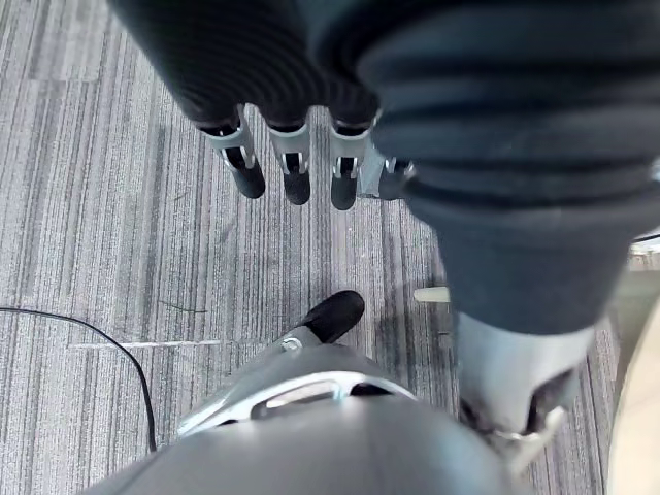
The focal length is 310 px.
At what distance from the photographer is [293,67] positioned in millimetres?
63

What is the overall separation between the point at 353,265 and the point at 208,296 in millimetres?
258

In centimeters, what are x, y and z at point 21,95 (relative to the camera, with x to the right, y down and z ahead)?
(-56.2, -28.8, 54.4)

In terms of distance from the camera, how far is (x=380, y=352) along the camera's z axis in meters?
0.558

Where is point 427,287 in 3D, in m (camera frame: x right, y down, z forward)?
(0.169, 0.056, 0.588)

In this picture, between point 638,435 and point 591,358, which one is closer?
point 638,435

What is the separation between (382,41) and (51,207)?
2.246 ft

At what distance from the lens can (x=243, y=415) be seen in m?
0.087

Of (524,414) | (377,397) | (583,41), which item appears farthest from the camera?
(377,397)

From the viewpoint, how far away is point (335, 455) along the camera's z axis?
7.4cm

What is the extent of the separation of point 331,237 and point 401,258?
5.46 inches

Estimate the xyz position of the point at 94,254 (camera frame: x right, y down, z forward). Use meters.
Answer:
(-0.406, -0.006, 0.521)

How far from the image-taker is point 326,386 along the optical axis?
113mm

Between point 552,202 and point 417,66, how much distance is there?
2.8 cm

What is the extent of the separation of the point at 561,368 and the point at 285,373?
9.4 cm

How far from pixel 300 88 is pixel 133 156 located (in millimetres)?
615

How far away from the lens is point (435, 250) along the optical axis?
0.601 meters

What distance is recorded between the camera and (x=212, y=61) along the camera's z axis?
0.212ft

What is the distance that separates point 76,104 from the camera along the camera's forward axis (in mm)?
555

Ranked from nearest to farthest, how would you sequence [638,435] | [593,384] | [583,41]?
[583,41], [638,435], [593,384]

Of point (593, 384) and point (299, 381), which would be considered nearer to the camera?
point (299, 381)

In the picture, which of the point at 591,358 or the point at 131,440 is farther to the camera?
the point at 591,358

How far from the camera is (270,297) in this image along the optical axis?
54.6 cm
